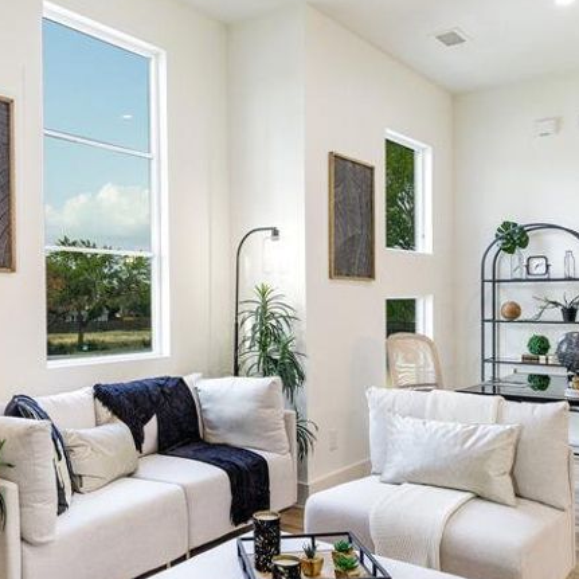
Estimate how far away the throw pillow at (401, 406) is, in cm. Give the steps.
Edge pixels: (376, 386), (376, 475)
Real span ≈ 39.9 cm
Apparent span = 475 − 386 = 89 px
Focal length ≈ 710 px
Distance from the camera = focal length × real span ÷ apparent span = 710 × 39.9 ÷ 89 = 318.3 cm
